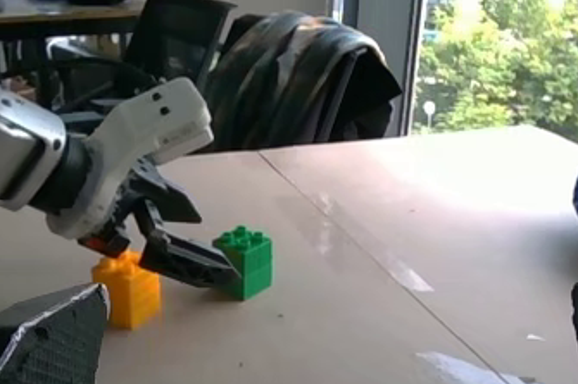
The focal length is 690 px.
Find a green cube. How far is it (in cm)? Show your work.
Location: (245, 245)
Opposite edges: (237, 228), (256, 293)
Span in the image = sqrt((256 - 237)^2 + (293 - 228)^2) = 68 px
True span ≈ 4.7 cm
Distance from the camera = focal length * true span / span in the image = 690 * 4.7 / 68 = 47.7 cm
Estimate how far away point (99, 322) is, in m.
0.10
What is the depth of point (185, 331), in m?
0.44
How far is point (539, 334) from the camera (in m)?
0.44
